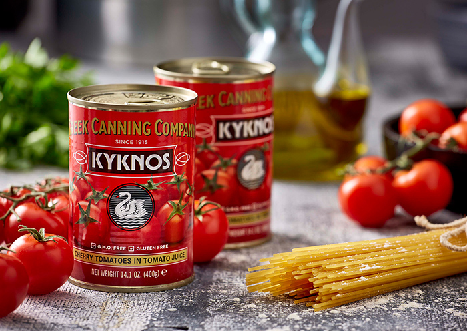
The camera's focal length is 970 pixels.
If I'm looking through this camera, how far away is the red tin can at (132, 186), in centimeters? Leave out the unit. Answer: 54.6
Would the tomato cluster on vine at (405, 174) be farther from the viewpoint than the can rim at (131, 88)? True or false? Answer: true
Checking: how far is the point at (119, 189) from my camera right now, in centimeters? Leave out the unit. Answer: 54.6
